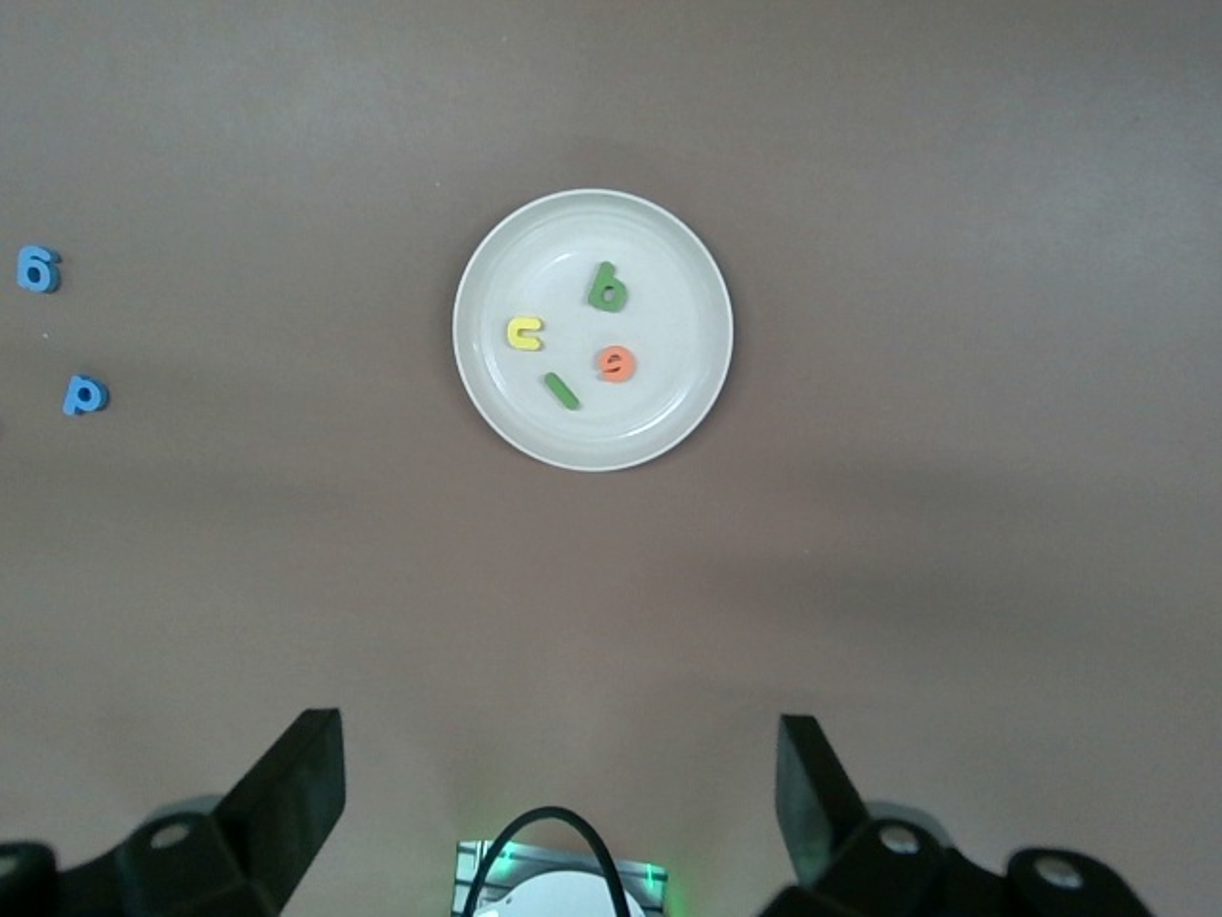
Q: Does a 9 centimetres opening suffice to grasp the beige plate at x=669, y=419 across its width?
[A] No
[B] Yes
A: [A]
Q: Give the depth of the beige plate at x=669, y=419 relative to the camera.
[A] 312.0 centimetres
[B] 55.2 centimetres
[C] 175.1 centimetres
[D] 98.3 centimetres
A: [B]
